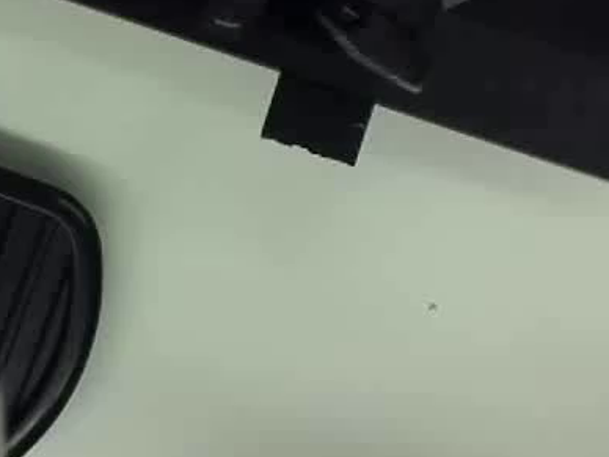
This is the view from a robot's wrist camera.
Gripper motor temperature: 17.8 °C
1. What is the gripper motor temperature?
17.8 °C
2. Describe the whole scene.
A pale, slightly greenish surface fills most of the view and is nearly empty apart from a tiny dark speck. A black ribbed object with a rounded rim is partly visible at the left. A dark shape runs along the top, with a small black tab that has a ragged end sticking out from it.
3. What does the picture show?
A pale surface with a black, ribbed, rounded object at the left edge and a dark shape with a black tab along the top.
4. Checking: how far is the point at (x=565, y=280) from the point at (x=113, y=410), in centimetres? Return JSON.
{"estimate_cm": 23.9}
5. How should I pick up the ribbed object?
Grip it gently by its raised rim.
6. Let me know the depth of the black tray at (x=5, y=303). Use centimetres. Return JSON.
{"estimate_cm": 57.1}
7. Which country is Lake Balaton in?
Hungary
